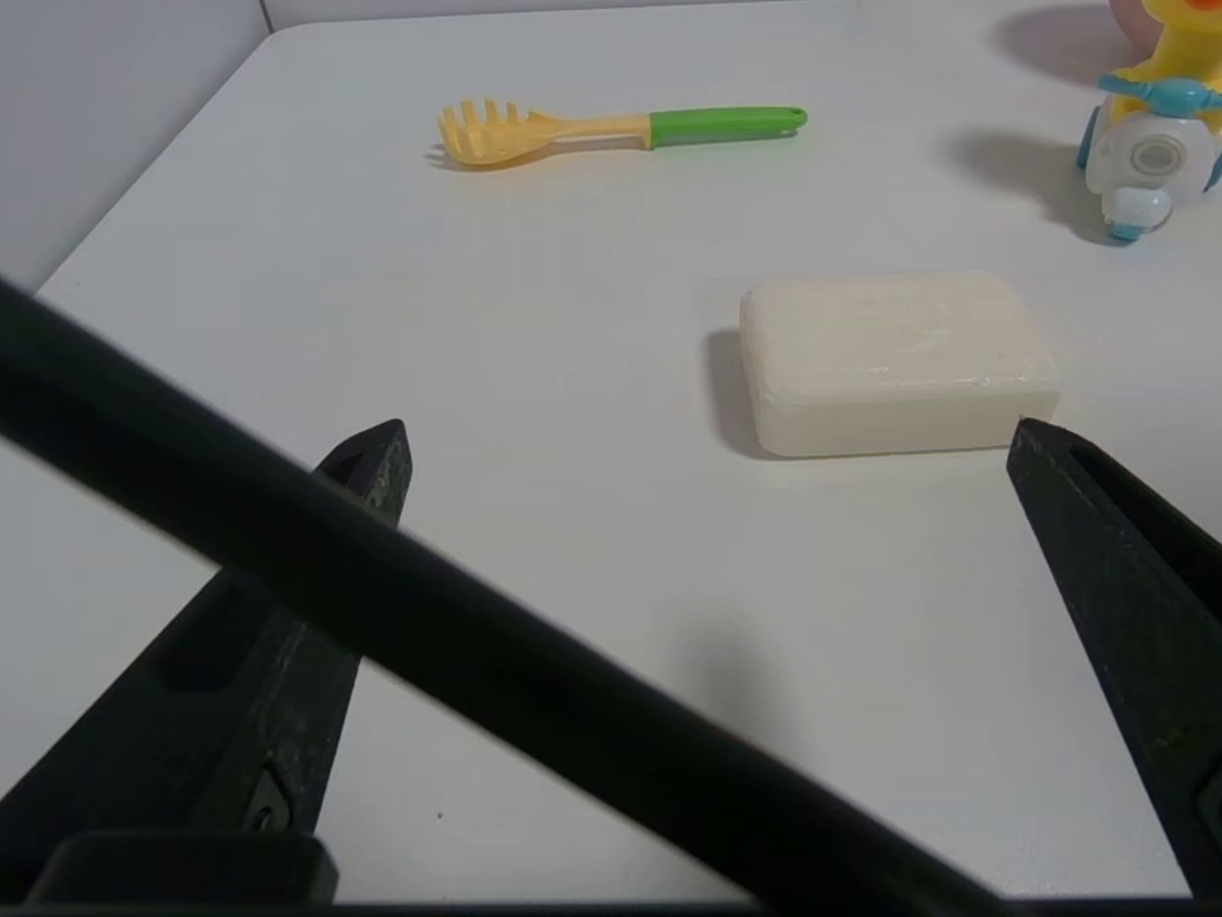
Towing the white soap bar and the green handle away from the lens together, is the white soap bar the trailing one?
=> Yes.
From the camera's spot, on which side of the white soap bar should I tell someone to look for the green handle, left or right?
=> Left.
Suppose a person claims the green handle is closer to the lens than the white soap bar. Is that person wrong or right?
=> Wrong.
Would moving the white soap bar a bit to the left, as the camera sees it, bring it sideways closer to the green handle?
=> Yes.
